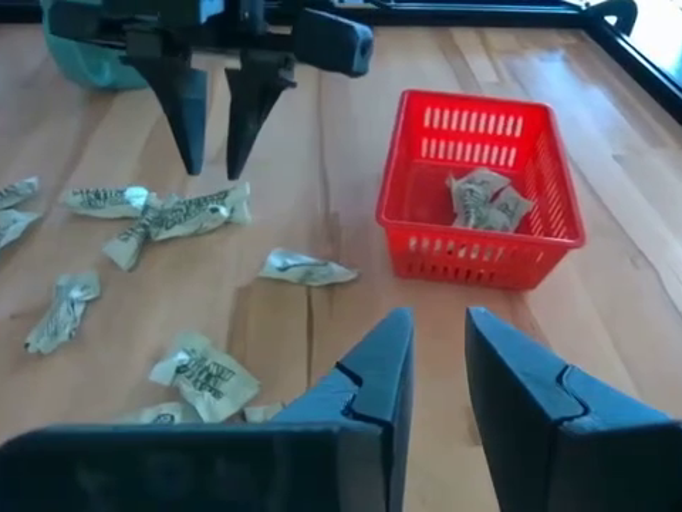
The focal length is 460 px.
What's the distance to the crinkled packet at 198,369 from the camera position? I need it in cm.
The crinkled packet at 198,369 sits 23.5 cm from the camera.

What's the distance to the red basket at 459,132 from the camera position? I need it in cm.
The red basket at 459,132 sits 36.0 cm from the camera.

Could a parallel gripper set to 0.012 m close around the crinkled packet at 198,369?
No

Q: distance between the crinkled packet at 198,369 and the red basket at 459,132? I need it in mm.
The Euclidean distance from the crinkled packet at 198,369 to the red basket at 459,132 measures 247 mm.

